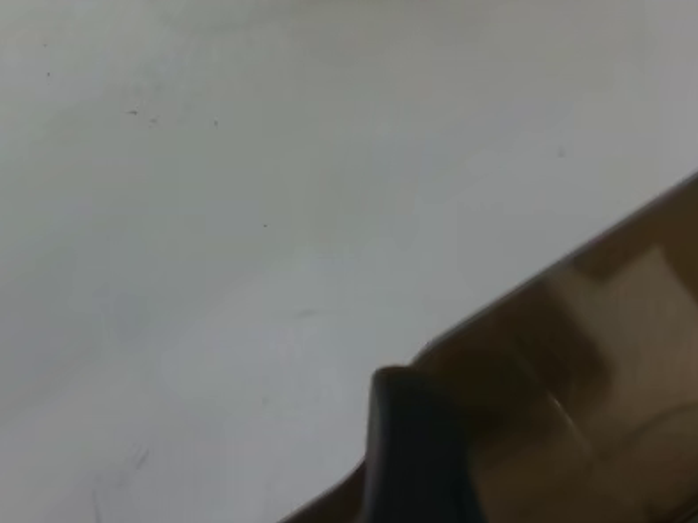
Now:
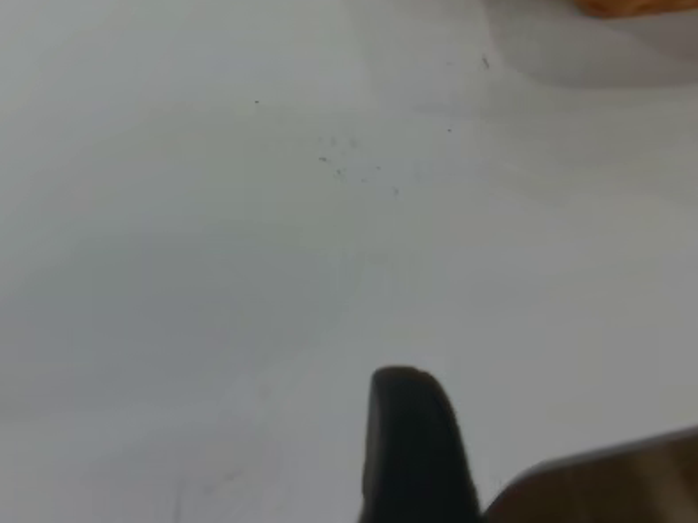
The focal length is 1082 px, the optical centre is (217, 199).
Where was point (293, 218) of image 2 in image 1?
[122, 183]
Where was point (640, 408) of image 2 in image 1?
[504, 260]
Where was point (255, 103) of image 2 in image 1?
[48, 75]
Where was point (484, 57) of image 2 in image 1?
out of view
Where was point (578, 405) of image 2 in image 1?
[447, 276]
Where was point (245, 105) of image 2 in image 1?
[38, 81]
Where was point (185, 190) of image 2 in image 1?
[4, 189]
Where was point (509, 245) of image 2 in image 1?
[339, 141]
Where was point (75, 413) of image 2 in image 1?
out of view
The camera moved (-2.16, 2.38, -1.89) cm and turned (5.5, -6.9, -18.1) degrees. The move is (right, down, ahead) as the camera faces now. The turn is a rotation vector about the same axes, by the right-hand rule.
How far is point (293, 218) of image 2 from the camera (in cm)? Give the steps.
In image 1: (122, 183)
Lens distortion: small
Corrected for the turn = (122, 183) rotated by (-5.5, 6.9, 18.1) degrees = (244, 277)
Parallax in y = 277 − 218 = 59 px
Pixels from centre = 277 − 199 = 78 px
Depth = (focal length × move down − pixels from centre × move ahead) ÷ parallax = (1082 × 2.38 − 78 × (-1.89)) ÷ 59 = (2575.16 − (-147.42)) ÷ 59 = 2722.58 ÷ 59 = 46.1 cm
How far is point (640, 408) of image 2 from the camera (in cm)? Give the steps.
In image 1: (504, 260)
Lens distortion: small
Corrected for the turn = (504, 260) rotated by (-5.5, 6.9, 18.1) degrees = (600, 480)
Parallax in y = 480 − 408 = 72 px
Pixels from centre = 480 − 199 = 281 px
Depth = (focal length × move down − pixels from centre × move ahead) ÷ parallax = (1082 × 2.38 − 281 × (-1.89)) ÷ 72 = (2575.16 − (-531.09)) ÷ 72 = 3106.25 ÷ 72 = 43.1 cm
